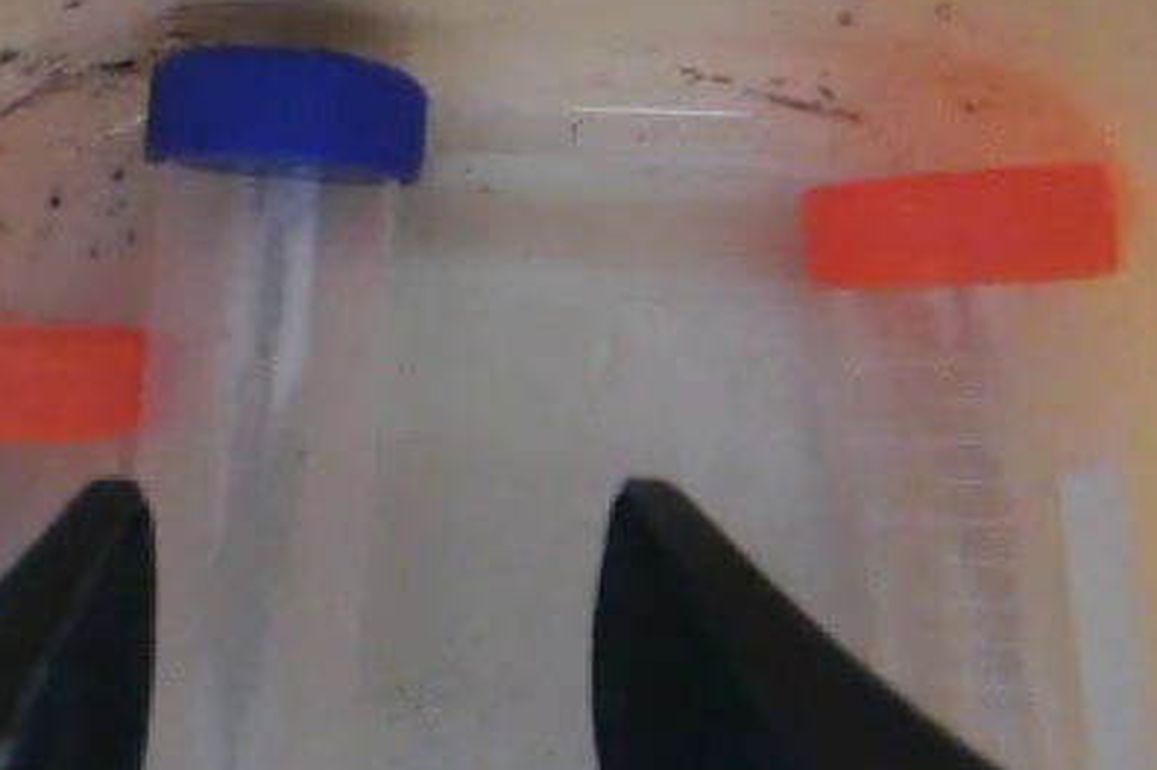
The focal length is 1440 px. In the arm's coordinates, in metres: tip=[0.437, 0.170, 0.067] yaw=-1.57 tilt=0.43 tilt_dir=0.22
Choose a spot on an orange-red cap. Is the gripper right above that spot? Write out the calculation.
Orange-red cap: pixel (1012, 221)
Spot straight below the gripper: (424, 483)
Gap right in the image ≈ 0.068 m
Gap up in the image ≈ 0.034 m
Image right, in the arm's axes = (cos(yaw), sin(yaw)) = (cos(-1.57), sin(-1.57)) = (0.001, -1.000)
Image up, in the arm's axes = (-sin(yaw), cos(yaw)) = (1.000, 0.001)
Move = gap right · image right + gap up · image up = 0.068 · (0.001, -1.000) + 0.034 · (1.000, 0.001) = (0.034, -0.068) m
New position = tip + move = (0.437, 0.170) + (0.034, -0.068) = (0.471, 0.102) m
Distance to move = √(0.034² + (-0.068)²) = 0.076 m
Lined up (within 0.02 m)? 0.076 ≥ 0.02, so no
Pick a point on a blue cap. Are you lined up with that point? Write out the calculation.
Blue cap: pixel (332, 115)
Spot straight below the gripper: (424, 483)
Gap right in the image ≈ -0.011 m
Gap up in the image ≈ 0.045 m
Image right, in the arm's axes = (cos(yaw), sin(yaw)) = (cos(-1.57), sin(-1.57)) = (0.001, -1.000)
Image up, in the arm's axes = (-sin(yaw), cos(yaw)) = (1.000, 0.001)
Move = gap right · image right + gap up · image up = -0.011 · (0.001, -1.000) + 0.045 · (1.000, 0.001) = (0.045, 0.011) m
New position = tip + move = (0.437, 0.170) + (0.045, 0.011) = (0.482, 0.181) m
Distance to move = √(0.045² + 0.011²) = 0.046 m
Lined up (within 0.02 m)? 0.046 ≥ 0.02, so no
